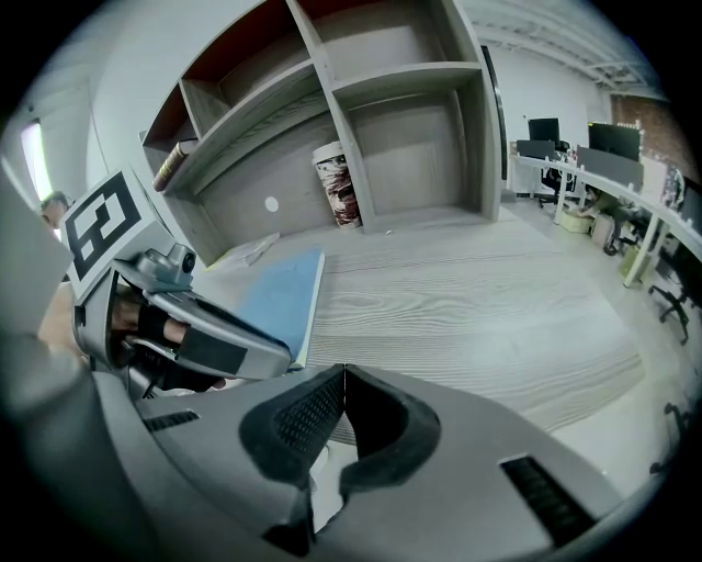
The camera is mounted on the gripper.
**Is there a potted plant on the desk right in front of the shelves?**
No, there is no potted plant on that desk.

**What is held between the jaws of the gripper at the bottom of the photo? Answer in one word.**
Nothing

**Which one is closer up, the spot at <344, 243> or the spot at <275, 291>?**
the spot at <275, 291>

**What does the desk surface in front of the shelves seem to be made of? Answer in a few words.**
Wood or wood-grain laminate

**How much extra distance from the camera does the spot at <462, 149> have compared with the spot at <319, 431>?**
about 20.3 cm

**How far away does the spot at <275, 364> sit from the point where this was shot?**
about 10.6 cm

